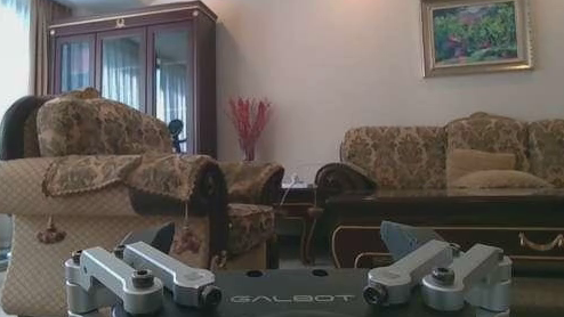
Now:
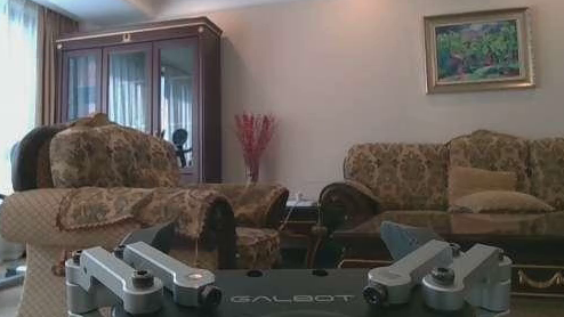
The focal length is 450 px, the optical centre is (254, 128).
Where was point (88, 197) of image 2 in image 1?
[75, 164]
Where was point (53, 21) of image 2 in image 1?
[45, 7]
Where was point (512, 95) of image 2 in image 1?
[510, 77]
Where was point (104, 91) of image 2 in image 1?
[98, 78]
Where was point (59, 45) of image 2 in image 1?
[52, 30]
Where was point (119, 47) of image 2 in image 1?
[112, 32]
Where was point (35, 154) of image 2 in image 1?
[22, 124]
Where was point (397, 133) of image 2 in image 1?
[395, 118]
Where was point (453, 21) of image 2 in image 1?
[451, 3]
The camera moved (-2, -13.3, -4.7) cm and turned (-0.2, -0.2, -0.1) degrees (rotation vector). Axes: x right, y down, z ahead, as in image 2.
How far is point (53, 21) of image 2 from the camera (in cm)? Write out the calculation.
Same point in image 1: (45, 7)
Lens distortion: small
Corrected for the turn = (45, 7) rotated by (0.2, 0.2, 0.1) degrees = (47, 5)
Disparity in y = 5 − 21 = -16 px
Pixels from centre = 5 − 128 = -123 px
Depth = (focal length × move down − pixels from centre × move ahead) ÷ disparity = (450 × (-13.3) − (-123) × (-4.7)) ÷ (-16) = (-5985 − 578.1) ÷ (-16) = -6563.1 ÷ (-16) = 410.2 cm
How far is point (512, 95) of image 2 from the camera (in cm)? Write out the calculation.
Same point in image 1: (510, 77)
Lens distortion: small
Corrected for the turn = (510, 77) rotated by (0.2, 0.2, 0.1) degrees = (512, 76)
Disparity in y = 76 − 95 = -19 px
Pixels from centre = 76 − 128 = -52 px
Depth = (focal length × move down − pixels from centre × move ahead) ÷ disparity = (450 × (-13.3) − (-52) × (-4.7)) ÷ (-19) = (-5985 − 244.4) ÷ (-19) = -6229.4 ÷ (-19) = 327.9 cm
